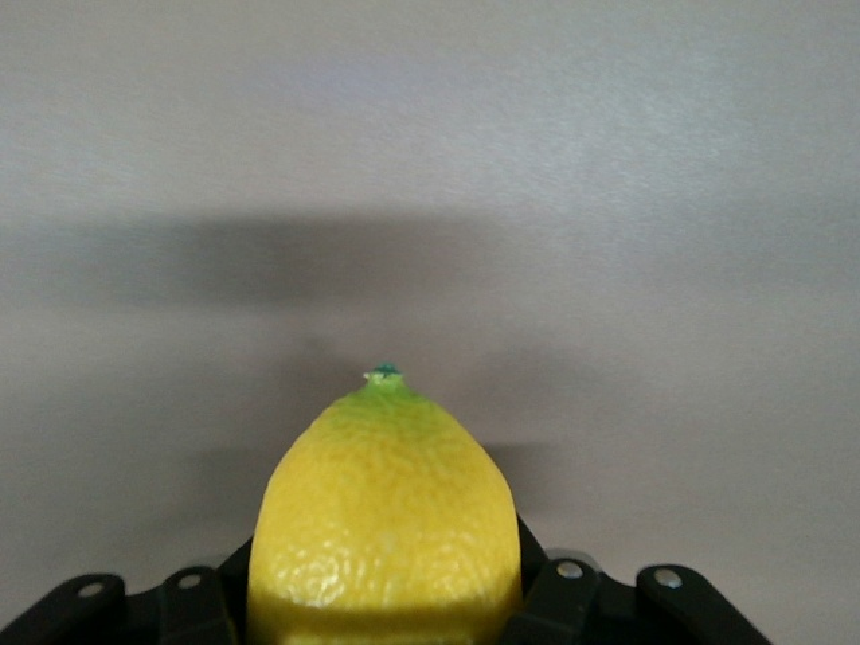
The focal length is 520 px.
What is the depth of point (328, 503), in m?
0.10
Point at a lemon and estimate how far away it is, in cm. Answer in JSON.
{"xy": [386, 543], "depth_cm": 9.4}
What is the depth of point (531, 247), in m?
0.17
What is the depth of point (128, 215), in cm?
16.8
